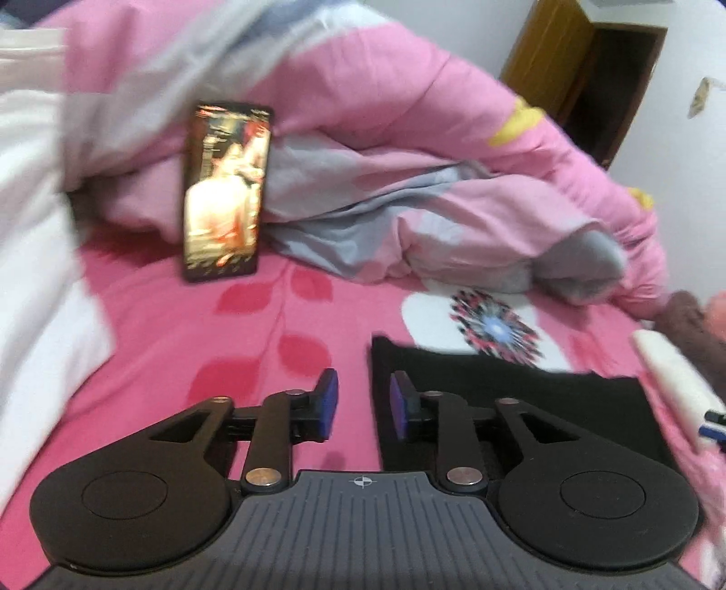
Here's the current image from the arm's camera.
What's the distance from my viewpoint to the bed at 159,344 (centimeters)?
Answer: 19.6 cm or so.
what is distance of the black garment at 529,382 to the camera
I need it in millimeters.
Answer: Roughly 295 mm.
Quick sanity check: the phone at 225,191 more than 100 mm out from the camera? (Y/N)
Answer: Y
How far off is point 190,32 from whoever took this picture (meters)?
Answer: It's roughly 0.172 m from the lens.
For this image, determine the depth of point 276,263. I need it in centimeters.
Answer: About 30.8 cm.
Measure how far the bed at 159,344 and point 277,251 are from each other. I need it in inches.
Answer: Estimated: 6.2 in.
